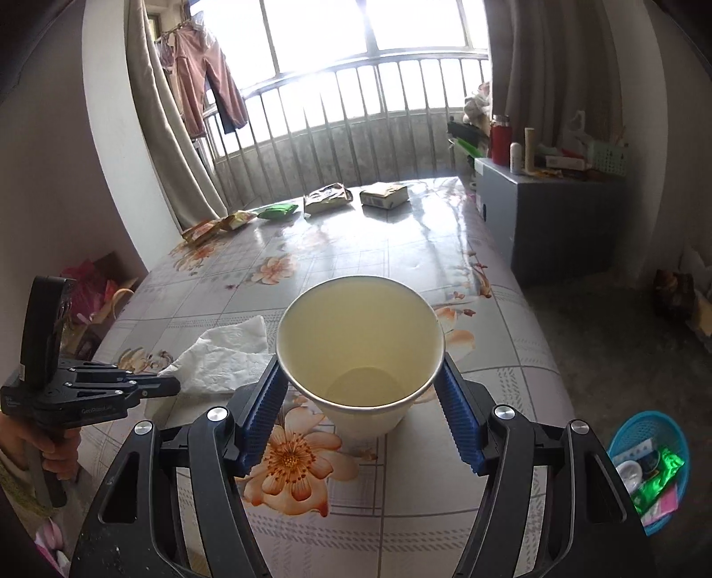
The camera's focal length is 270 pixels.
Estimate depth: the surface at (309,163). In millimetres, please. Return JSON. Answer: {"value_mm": 1941}
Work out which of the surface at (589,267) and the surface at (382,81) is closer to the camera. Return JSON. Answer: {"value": "surface at (589,267)"}
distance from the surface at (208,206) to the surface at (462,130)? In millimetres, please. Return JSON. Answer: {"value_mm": 1414}
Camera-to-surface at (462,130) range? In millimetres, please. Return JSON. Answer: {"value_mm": 1259}
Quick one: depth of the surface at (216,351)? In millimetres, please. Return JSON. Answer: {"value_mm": 231}
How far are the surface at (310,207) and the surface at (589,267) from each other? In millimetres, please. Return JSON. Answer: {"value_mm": 1063}
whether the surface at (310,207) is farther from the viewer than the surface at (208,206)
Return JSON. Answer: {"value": false}
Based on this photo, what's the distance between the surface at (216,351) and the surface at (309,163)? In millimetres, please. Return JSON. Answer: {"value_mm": 2036}
